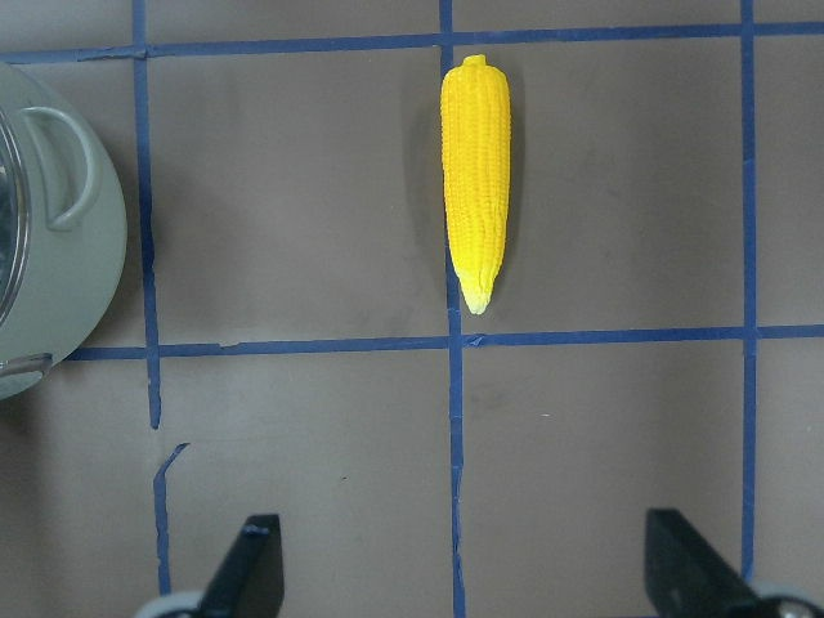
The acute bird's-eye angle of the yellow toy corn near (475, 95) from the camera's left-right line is 90°.
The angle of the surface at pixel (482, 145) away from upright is 86°.
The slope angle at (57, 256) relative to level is 86°.
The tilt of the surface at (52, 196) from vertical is 14°.
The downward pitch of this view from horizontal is 87°.
